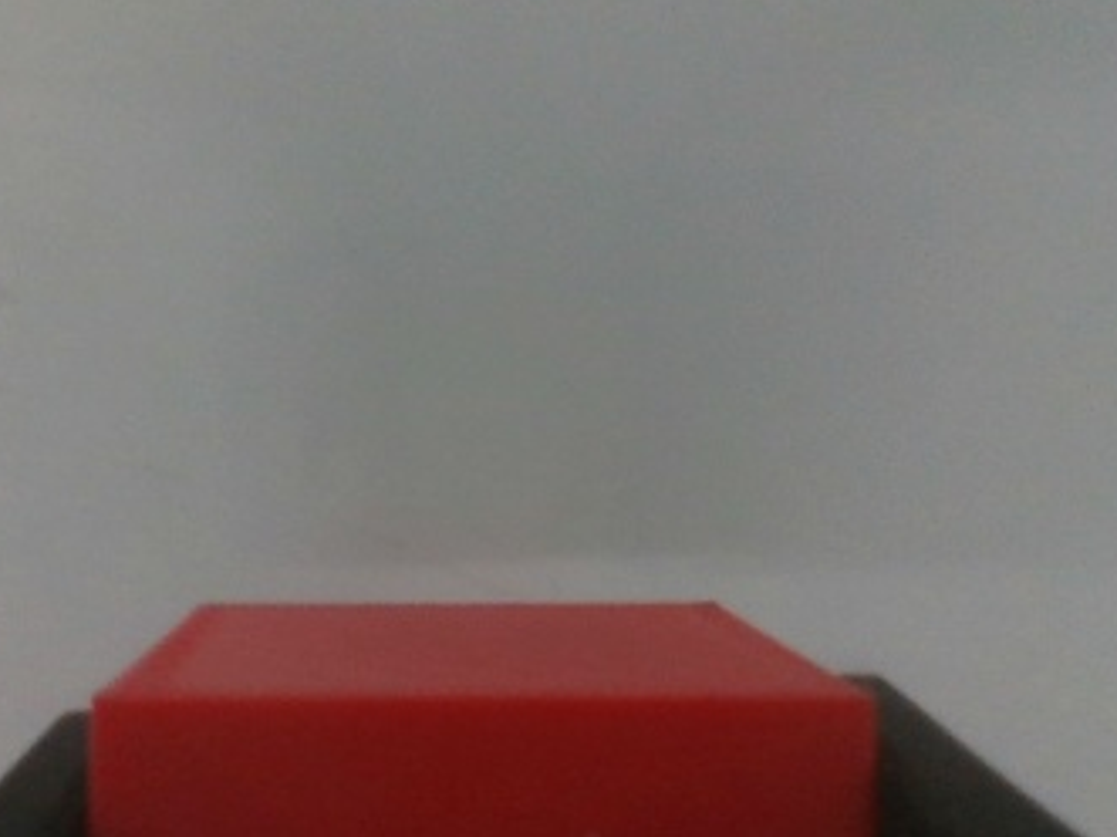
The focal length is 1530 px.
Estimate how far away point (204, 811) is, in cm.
11.7
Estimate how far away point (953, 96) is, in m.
0.214
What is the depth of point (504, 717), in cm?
11.8
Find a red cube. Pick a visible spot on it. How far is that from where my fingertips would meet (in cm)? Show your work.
Where the fingertips would meet: pixel (488, 824), depth: about 11.9 cm
Red cube: pixel (480, 818), depth: about 11.8 cm
Forward = object depth - fingertip depth = 11.8 - 11.9 = -0.1 cm
Right of the fingertips: about -0.1 cm
Down from the fingertips: about -0.1 cm
Total distance = sqrt(forward^2 + right^2 + down^2) = sqrt((-0.1)^2 + (-0.1)^2 + (-0.1)^2) = 0.2 cm
